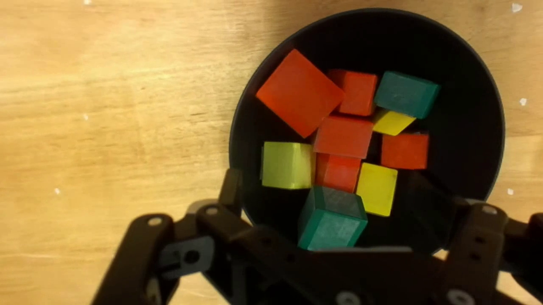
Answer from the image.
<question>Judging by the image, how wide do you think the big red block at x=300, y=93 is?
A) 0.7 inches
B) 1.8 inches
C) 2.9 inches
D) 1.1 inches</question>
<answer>B</answer>
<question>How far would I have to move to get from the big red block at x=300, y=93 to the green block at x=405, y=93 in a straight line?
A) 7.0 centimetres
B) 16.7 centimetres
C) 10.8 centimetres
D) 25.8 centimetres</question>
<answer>A</answer>
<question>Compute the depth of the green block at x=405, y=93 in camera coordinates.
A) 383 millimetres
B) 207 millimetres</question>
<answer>B</answer>
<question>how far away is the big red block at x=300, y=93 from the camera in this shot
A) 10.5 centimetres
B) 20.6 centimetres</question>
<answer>B</answer>
